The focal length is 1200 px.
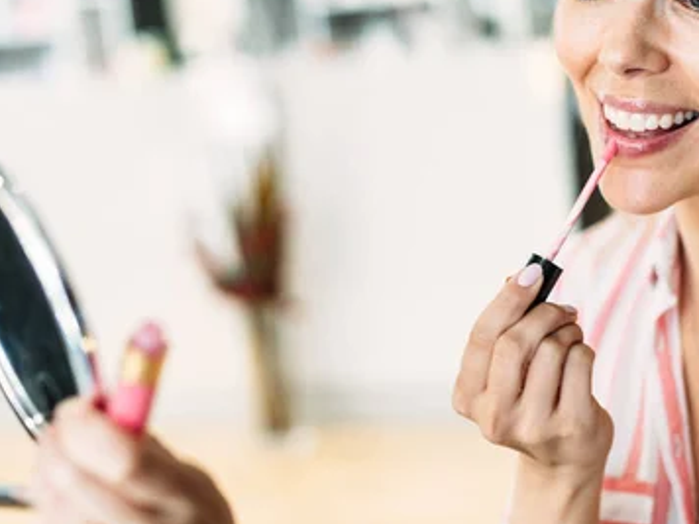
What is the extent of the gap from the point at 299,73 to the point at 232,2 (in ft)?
6.36

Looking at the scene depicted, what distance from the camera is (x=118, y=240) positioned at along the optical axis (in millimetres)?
3381

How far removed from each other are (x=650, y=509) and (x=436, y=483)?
191 cm

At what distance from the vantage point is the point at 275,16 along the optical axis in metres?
4.74

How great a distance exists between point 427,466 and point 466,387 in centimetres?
224

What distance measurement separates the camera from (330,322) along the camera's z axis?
3.25 meters

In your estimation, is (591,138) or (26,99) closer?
(591,138)

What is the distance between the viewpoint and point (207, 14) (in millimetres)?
5074

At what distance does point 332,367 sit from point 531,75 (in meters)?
0.96

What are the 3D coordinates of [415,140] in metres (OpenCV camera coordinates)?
(0.17, -0.32, 3.11)

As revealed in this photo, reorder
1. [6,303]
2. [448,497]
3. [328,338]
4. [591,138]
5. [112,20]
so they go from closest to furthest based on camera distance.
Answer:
[6,303] → [591,138] → [448,497] → [328,338] → [112,20]

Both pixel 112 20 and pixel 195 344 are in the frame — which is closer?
pixel 195 344

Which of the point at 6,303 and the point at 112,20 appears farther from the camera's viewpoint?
the point at 112,20

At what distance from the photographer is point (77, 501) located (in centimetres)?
46

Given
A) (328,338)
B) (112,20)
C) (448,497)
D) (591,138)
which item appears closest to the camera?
(591,138)

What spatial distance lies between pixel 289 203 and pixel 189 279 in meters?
0.38

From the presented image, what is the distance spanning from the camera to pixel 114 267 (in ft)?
11.1

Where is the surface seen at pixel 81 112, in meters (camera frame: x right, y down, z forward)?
(-0.74, -0.41, 3.36)

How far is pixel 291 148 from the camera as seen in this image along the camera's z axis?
3.16m

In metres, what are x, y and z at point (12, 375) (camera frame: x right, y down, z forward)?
(-0.16, 0.05, 0.57)

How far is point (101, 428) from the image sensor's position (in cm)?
46

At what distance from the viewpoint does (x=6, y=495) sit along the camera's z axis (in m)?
0.51

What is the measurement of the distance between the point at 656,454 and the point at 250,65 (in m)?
2.35
